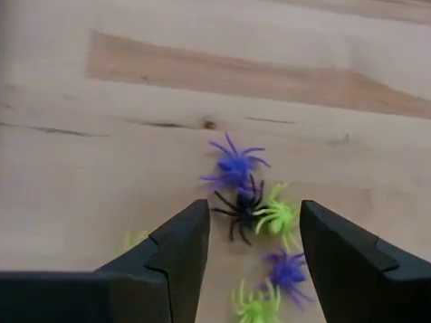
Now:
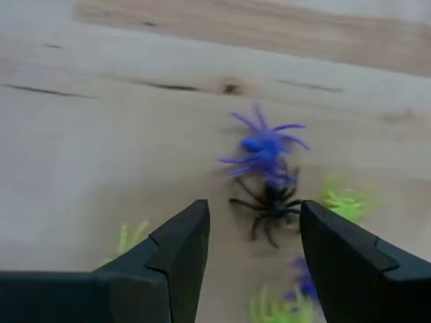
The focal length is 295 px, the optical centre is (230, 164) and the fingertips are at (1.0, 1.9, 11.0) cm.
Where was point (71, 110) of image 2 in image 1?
[84, 145]
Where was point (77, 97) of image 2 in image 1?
[89, 136]
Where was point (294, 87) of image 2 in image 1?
[257, 120]
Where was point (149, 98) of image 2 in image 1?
[144, 133]
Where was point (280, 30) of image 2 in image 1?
[245, 79]
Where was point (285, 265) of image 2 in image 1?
[258, 261]
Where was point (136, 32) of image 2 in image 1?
[134, 84]
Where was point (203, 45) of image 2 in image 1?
[186, 92]
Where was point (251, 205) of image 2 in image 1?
[228, 212]
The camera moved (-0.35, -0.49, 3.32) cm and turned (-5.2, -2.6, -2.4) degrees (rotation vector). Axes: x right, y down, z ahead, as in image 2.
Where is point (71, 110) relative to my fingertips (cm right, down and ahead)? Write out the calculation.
In image 1: (84, 145)
Lens distortion: small
Corrected for the turn = (84, 145) rotated by (5.2, 2.6, 2.4) degrees = (100, 113)
Disparity in x = 100 − 71 = 29 px
Pixels from centre = 100 − 230 = -130 px
Depth = (focal length × move right − pixels from centre × move ahead) ÷ disparity = (295 × (-0.35) − (-130) × 3.32) ÷ 29 = (-103.25 − (-431.6)) ÷ 29 = 328.35 ÷ 29 = 11.3 cm
Right of the camera = (x − centre x) × depth ÷ focal length = (71 − 230) × 11.3 ÷ 295 = -6.1 cm
Down from the camera = (y − centre y) × depth ÷ focal length = (110 − 164) × 11.3 ÷ 295 = -2.1 cm
From the fingertips = (right, down, depth) − fingertips = (-6.1, -2.1, 11.3) − (1.0, 1.9, 11.0) = (-7.1, -4.0, 0.3) cm
Would the fingertips close on that exact spot? no
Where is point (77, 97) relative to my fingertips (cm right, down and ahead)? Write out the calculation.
In image 1: (89, 136)
Lens distortion: small
Corrected for the turn = (89, 136) rotated by (5.2, 2.6, 2.4) degrees = (105, 104)
Disparity in x = 105 − 77 = 28 px
Pixels from centre = 105 − 230 = -125 px
Depth = (focal length × move right − pixels from centre × move ahead) ÷ disparity = (295 × (-0.35) − (-125) × 3.32) ÷ 28 = (-103.25 − (-415)) ÷ 28 = 311.75 ÷ 28 = 11.1 cm
Right of the camera = (x − centre x) × depth ÷ focal length = (77 − 230) × 11.1 ÷ 295 = -5.8 cm
Down from the camera = (y − centre y) × depth ÷ focal length = (97 − 164) × 11.1 ÷ 295 = -2.5 cm
From the fingertips = (right, down, depth) − fingertips = (-5.8, -2.5, 11.1) − (1.0, 1.9, 11.0) = (-6.8, -4.4, 0.1) cm
Would the fingertips close on that exact spot? no
